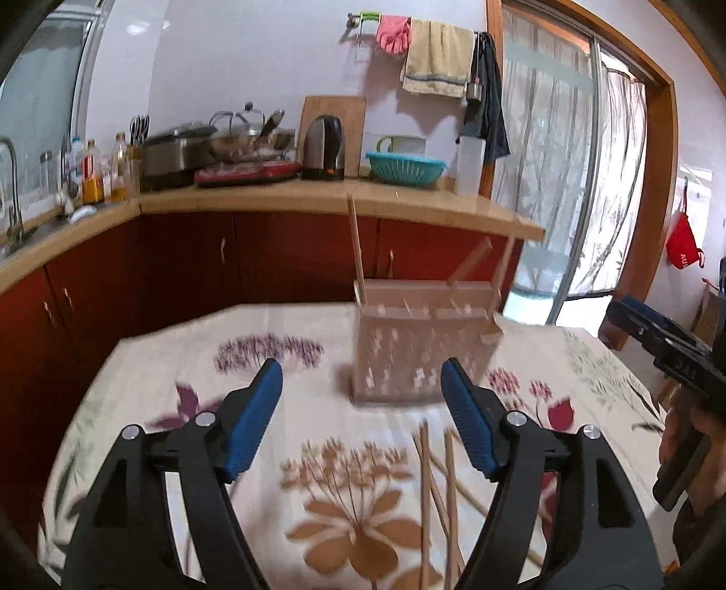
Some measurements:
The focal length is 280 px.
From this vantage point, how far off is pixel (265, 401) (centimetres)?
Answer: 9.5 centimetres
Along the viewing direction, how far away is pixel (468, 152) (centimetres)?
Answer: 80.8 centimetres
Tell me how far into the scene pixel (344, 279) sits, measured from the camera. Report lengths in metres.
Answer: 0.692 metres
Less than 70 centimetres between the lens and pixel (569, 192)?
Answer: Nope
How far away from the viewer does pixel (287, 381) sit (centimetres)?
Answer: 35.7 centimetres
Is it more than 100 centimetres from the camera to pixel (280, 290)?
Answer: Nope
